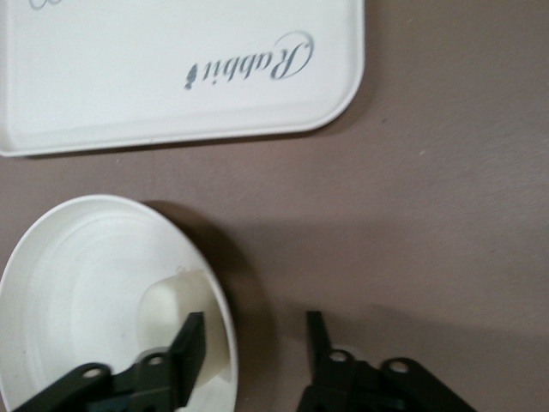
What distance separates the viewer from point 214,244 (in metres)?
0.214

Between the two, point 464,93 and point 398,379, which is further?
point 464,93

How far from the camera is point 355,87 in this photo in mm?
181

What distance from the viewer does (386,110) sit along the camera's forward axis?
0.596 ft

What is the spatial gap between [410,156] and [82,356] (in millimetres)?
268

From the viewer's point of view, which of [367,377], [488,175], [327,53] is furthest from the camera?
[327,53]

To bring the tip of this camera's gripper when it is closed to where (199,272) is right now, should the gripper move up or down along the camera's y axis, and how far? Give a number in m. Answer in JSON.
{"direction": "up", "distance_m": 0.020}

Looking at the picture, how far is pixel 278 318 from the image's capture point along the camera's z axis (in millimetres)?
199

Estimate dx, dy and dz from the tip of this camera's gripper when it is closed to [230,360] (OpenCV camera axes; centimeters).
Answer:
(-1.6, 3.0, 3.0)

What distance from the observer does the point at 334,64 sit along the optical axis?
0.619ft

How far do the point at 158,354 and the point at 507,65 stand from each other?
0.204 metres

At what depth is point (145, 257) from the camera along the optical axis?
229 mm

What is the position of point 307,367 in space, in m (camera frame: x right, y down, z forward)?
(0.018, 0.093, 0.191)

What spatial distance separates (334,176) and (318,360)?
4.07 inches

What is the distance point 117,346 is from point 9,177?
17.5cm

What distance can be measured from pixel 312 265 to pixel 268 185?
0.054 meters

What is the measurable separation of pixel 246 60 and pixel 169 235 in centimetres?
12.1

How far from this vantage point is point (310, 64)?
19.4 centimetres

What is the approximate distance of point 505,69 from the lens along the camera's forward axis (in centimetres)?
16.4

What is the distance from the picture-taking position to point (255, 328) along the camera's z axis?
203mm

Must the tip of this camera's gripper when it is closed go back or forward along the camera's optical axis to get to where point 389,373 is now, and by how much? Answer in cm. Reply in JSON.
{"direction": "back", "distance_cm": 6.0}

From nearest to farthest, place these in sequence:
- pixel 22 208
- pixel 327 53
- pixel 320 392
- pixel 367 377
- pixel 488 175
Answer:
pixel 320 392
pixel 367 377
pixel 488 175
pixel 327 53
pixel 22 208

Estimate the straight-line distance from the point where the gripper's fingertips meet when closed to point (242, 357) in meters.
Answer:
0.055

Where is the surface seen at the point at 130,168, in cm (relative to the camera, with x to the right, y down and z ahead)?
(-10.5, -2.8, 23.9)

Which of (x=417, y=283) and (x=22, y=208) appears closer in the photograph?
(x=417, y=283)

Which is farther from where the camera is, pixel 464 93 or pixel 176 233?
pixel 176 233

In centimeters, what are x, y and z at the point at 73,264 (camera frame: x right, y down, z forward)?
(-15.5, 4.4, 25.1)
